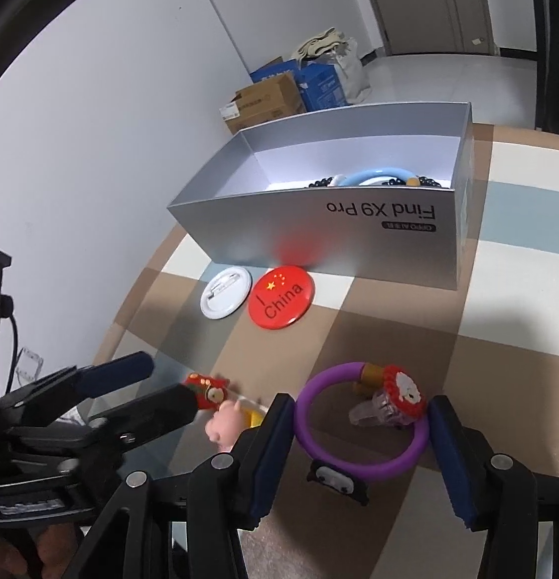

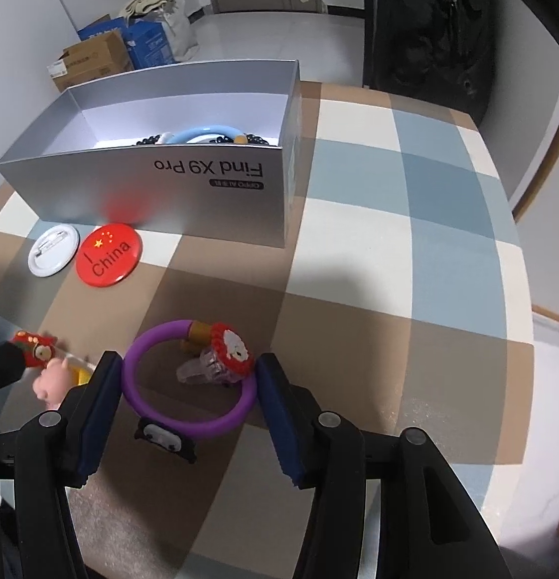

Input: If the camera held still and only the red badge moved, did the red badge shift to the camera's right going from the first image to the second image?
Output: No
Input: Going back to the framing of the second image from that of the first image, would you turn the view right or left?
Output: Right
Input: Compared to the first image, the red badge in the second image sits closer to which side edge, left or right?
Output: Left
